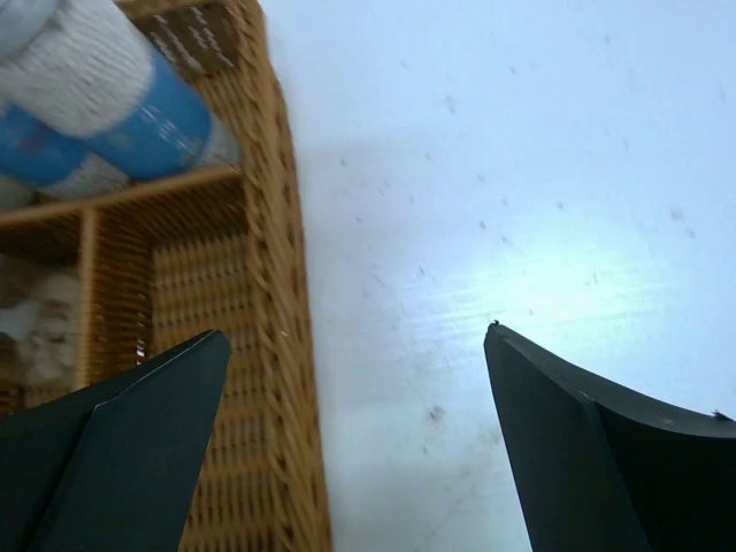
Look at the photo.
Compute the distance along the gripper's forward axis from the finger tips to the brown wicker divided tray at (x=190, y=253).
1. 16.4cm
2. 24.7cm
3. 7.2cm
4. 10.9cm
4
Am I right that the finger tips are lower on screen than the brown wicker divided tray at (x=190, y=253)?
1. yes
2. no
1
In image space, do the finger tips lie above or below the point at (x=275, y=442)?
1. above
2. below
1
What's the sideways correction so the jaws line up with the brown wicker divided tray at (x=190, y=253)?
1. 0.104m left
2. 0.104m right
1
